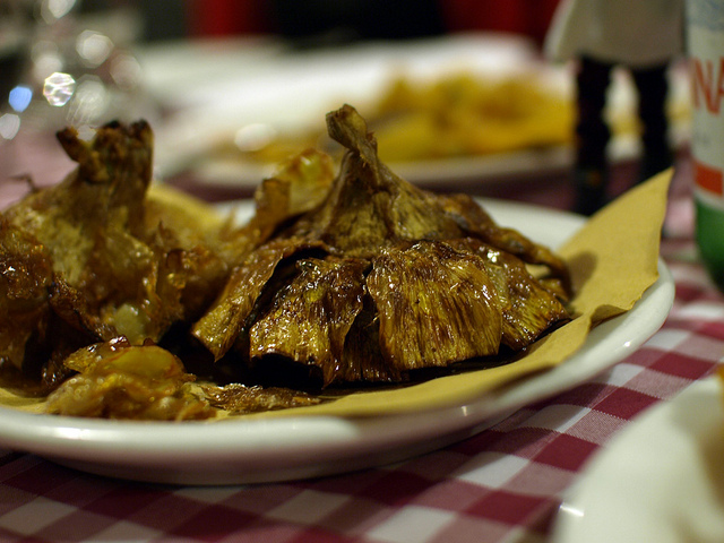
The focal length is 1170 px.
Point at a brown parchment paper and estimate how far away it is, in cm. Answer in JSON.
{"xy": [598, 299], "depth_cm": 36.6}
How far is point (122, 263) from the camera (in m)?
0.37
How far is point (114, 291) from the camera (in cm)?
37.1
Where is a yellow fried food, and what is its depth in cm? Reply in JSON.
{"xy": [381, 282], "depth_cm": 33.8}
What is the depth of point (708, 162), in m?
0.41
